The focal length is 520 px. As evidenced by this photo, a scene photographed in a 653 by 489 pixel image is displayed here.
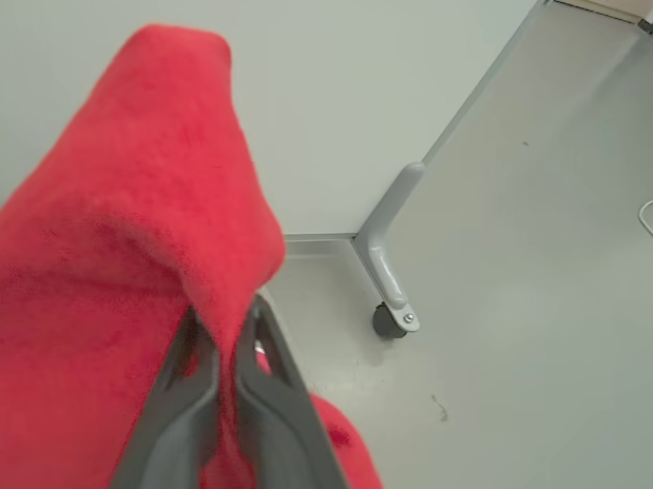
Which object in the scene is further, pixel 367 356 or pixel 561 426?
pixel 561 426

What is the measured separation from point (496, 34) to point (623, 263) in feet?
3.113

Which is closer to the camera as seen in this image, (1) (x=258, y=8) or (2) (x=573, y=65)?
(1) (x=258, y=8)

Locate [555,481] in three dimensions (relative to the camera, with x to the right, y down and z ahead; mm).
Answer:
(358, 378, 904)

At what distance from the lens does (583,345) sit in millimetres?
1175

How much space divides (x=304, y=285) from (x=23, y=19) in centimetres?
61.2

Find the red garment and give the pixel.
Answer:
(81, 356)

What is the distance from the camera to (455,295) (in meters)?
1.109

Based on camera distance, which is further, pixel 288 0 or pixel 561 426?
pixel 561 426

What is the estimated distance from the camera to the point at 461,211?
4.361 feet

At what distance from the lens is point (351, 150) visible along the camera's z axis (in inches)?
31.78

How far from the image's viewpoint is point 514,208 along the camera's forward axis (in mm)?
1445

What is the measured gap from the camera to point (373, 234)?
3.048 ft

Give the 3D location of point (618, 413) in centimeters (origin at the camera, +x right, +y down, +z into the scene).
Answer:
(53.1, 31.6, 108.0)

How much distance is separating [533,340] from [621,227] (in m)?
0.681

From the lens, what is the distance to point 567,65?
247.0 cm

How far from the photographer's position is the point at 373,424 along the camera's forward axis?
2.677 ft

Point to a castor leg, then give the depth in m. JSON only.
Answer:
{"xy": [387, 271], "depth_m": 0.928}

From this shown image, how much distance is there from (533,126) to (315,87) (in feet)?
4.426
